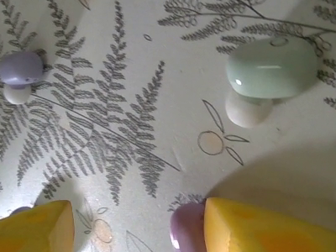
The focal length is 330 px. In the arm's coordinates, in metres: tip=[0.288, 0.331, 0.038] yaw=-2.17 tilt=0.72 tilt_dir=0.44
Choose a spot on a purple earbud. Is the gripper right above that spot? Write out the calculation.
Purple earbud: at (187, 237)
Where the gripper would land: (182, 187)
Error right in the picture ≈ 0.006 m
Error up in the picture ≈ -0.013 m
Picture right, in the arm's axes = (cos(yaw), sin(yaw)) = (cos(-2.17), sin(-2.17)) = (-0.564, -0.826)
Picture up, in the arm's axes = (-sin(yaw), cos(yaw)) = (0.826, -0.564)
Move = error right × picture right + error up × picture up = 0.006 × (-0.564, -0.826) + (-0.013) × (0.826, -0.564) = (-0.014, 0.002) m
Goal = tip + move = (0.288, 0.331) + (-0.014, 0.002) = (0.274, 0.333) m
Length of the move = √((-0.014)² + 0.002²) = 0.014 m
Lined up (within 0.02 m)? 0.014 < 0.02, so yes
